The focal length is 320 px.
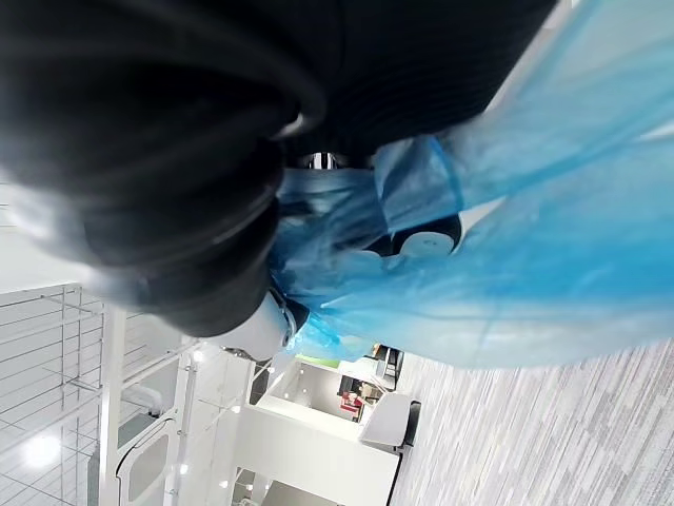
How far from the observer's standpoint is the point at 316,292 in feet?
0.368

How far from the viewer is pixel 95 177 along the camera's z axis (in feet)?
0.145

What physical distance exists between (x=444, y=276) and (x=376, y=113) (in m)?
0.073

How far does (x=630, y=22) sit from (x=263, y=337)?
4.89 inches

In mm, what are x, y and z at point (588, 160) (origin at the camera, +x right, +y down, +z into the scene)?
(79, -32, 95)

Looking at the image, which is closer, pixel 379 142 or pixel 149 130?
pixel 149 130

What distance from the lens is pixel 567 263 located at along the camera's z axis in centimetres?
11.6

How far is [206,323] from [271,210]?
0.104 ft

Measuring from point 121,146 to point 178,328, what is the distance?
4.5 centimetres

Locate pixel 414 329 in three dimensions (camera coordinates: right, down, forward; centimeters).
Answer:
(3.4, 2.5, 12.4)

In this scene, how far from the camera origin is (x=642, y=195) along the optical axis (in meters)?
0.097

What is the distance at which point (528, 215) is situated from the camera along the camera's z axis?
108mm

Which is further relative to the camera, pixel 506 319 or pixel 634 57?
pixel 506 319

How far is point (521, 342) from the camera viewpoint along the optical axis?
0.121 m

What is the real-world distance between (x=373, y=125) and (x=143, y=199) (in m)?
0.045

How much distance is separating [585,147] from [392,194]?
5.9 centimetres

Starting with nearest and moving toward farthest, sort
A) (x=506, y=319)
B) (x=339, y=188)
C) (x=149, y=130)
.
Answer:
(x=149, y=130) < (x=339, y=188) < (x=506, y=319)

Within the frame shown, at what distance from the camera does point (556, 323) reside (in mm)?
123

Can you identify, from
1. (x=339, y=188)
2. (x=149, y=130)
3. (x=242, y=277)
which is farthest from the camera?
(x=339, y=188)

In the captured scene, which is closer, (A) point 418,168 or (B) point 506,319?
(A) point 418,168

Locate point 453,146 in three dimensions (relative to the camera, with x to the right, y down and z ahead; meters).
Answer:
(0.035, -0.033, 0.088)

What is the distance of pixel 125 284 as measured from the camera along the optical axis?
2.42 inches

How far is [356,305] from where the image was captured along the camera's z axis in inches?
4.61
